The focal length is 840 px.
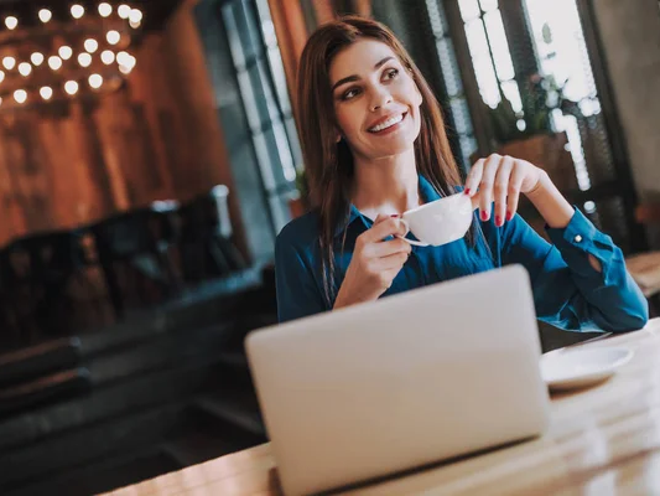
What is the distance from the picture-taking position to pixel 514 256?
1548 mm

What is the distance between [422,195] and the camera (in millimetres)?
1564

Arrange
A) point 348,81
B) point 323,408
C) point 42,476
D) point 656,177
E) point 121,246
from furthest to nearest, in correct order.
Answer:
point 121,246 > point 42,476 > point 656,177 > point 348,81 > point 323,408

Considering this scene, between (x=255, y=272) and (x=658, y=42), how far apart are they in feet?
18.4

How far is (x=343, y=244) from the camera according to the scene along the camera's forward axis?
5.10 feet

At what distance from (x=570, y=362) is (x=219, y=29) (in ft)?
27.8

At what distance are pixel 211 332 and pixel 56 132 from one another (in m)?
4.46

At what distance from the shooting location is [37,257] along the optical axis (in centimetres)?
724

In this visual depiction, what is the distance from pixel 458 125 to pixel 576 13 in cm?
105

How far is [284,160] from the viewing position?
338 inches

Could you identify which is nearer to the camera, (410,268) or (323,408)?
(323,408)

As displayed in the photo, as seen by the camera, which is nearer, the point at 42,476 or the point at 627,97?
the point at 627,97

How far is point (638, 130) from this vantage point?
380 centimetres

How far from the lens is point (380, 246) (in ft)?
3.88

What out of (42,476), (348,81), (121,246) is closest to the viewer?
(348,81)

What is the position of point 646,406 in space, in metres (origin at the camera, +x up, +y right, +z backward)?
(-0.17, 0.34, -0.92)

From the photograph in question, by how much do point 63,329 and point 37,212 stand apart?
2.47 meters

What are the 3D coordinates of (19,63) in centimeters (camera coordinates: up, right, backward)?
(157, -266, -723)

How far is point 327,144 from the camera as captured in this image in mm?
1493

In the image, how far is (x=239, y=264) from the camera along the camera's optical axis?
853 centimetres

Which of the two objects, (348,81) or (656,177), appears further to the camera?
(656,177)

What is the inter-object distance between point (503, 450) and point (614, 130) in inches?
132

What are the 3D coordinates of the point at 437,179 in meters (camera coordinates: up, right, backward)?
(0.13, 0.21, -1.61)
